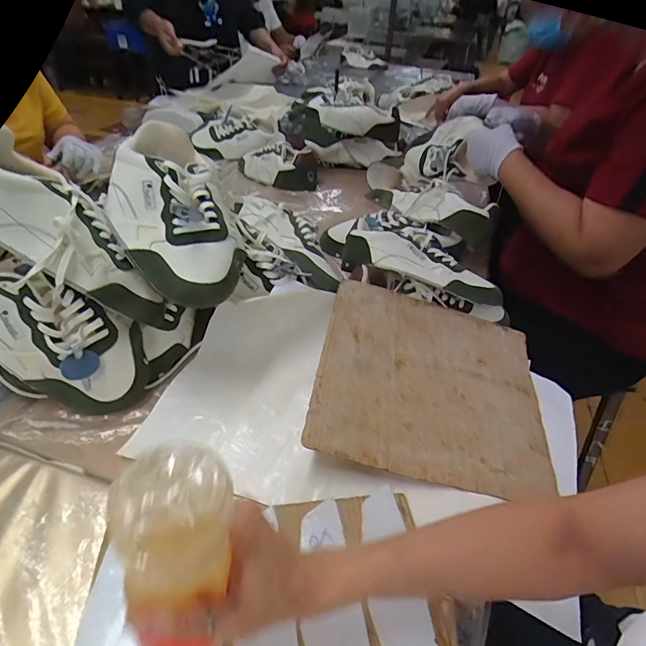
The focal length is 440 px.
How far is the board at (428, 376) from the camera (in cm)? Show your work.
Opposite edges: (305, 415), (556, 483)
True size ≈ 32.8 cm
Size in the image = sqrt((556 - 305)^2 + (483 - 415)^2) = 260 px
Depth = focal length * true size / size in the image = 440 * 32.8 / 260 = 55.5 cm
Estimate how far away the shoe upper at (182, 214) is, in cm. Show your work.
Opposite edges: (127, 137), (216, 306)
True size ≈ 23.7 cm
Size in the image = sqrt((216 - 127)^2 + (306 - 137)^2) = 191 px
Depth = focal length * true size / size in the image = 440 * 23.7 / 191 = 54.6 cm
